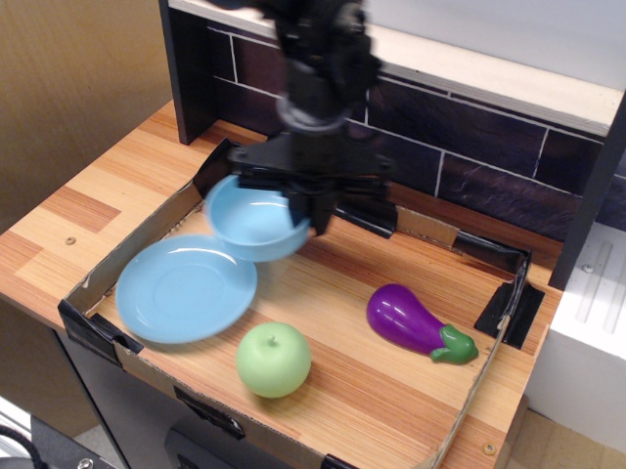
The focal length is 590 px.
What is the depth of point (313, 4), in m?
0.244
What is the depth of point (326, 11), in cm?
25.4
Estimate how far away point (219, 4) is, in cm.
21.2
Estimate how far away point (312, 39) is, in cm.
26.0
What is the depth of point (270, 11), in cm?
23.7
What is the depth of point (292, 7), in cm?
24.8
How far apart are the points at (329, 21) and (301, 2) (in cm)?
1.8
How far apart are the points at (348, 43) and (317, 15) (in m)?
0.037
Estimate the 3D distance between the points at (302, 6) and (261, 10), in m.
0.022
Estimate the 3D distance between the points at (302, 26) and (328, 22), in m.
0.018
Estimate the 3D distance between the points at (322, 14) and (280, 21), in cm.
2.2
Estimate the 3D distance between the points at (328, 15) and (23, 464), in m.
0.231
